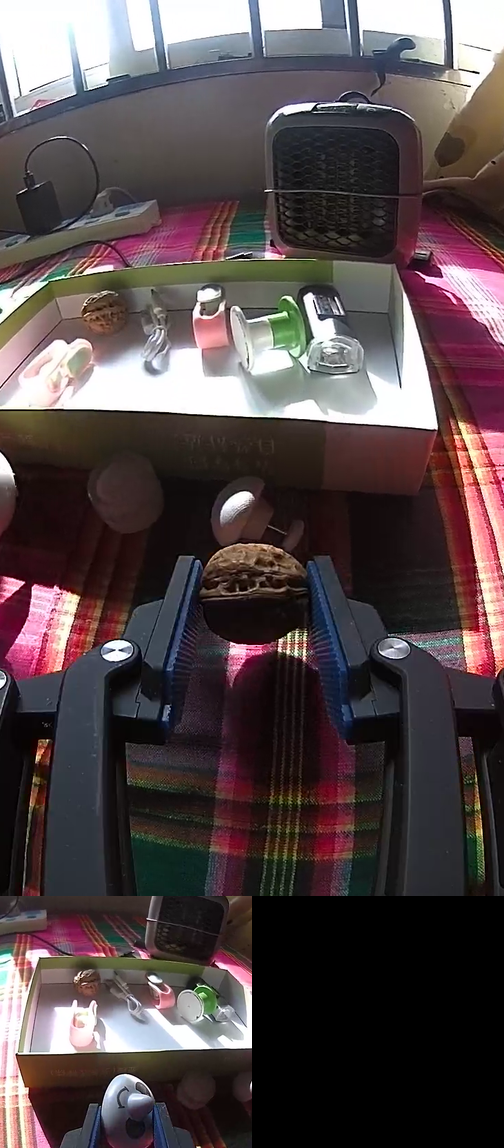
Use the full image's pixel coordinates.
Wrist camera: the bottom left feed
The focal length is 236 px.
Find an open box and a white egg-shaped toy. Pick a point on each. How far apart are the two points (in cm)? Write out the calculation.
Open box: at (153, 1063), depth ≈ 16.2 cm
White egg-shaped toy: at (126, 1119), depth ≈ 11.2 cm
Offset in the image plane ≈ 3.1 cm
Depth offset = 16.2 - 11.2 = 5.0 cm
Straight-line distance = sqrt(offset in the image plane^2 + depth offset^2) = sqrt(3.1^2 + 5.0^2) = 5.9 cm
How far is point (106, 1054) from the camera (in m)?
0.14
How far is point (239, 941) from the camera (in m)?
0.69
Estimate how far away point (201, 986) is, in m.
0.24
